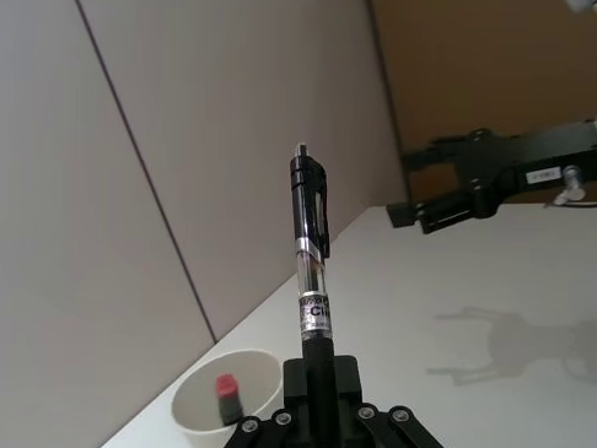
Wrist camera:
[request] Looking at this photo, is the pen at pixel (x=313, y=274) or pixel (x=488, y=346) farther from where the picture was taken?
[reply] pixel (x=488, y=346)
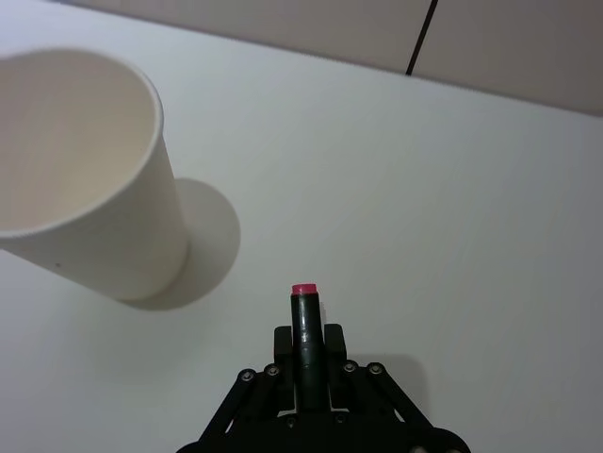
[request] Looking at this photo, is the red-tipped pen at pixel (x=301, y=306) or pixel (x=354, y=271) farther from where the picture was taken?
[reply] pixel (x=354, y=271)
